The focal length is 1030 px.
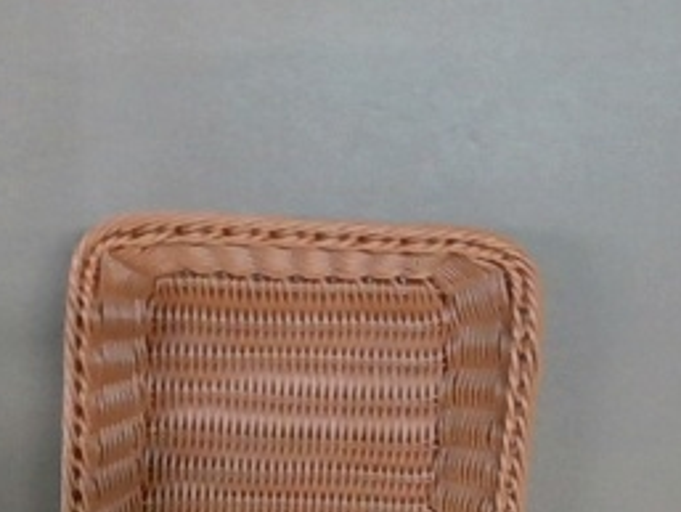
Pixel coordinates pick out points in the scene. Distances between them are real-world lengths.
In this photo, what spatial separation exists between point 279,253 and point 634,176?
0.208 m

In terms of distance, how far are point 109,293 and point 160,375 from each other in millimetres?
65

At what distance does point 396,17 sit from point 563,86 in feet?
0.333

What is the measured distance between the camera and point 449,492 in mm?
580

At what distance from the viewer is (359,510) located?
58.9cm

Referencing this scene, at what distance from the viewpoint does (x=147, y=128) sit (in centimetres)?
57.6

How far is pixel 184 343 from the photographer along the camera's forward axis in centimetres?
57.9

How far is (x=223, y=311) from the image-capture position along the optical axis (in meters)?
0.580

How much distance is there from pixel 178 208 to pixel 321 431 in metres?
0.151

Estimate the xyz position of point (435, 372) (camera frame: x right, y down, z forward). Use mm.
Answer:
(54, 67, 587)

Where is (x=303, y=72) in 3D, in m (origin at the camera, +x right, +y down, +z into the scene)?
(-0.021, -0.102, 0.580)

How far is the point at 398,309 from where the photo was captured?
58.5 cm

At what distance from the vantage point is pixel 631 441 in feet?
1.980

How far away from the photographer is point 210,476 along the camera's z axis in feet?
1.914

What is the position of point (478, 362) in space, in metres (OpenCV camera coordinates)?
(0.074, 0.058, 0.561)

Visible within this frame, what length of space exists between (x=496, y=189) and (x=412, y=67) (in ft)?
0.274

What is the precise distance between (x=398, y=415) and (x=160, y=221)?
179mm

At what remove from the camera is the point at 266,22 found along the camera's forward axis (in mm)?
577
